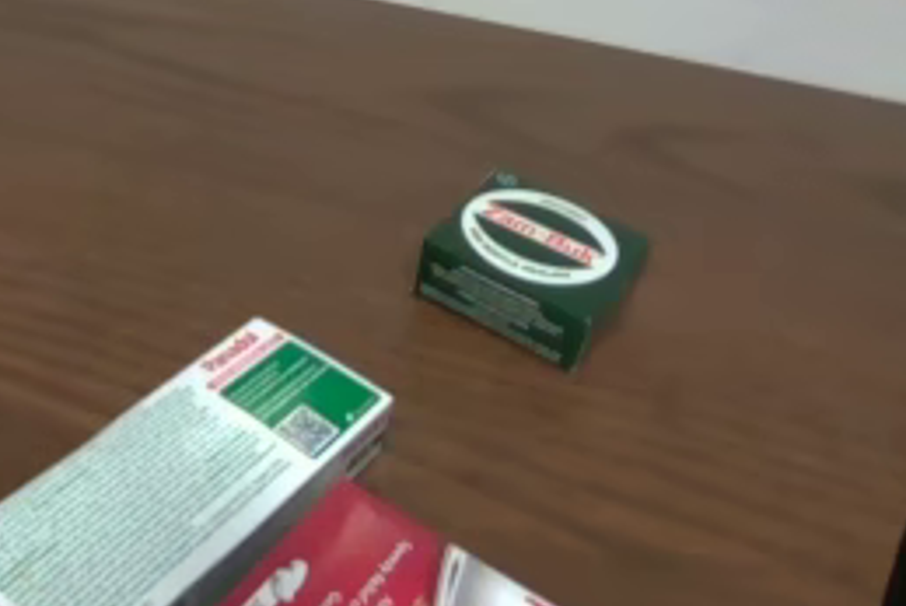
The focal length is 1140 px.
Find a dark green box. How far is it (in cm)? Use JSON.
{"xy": [533, 264], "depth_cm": 38.5}
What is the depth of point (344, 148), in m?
0.49
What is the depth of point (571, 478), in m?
0.34
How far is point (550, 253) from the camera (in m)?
0.39
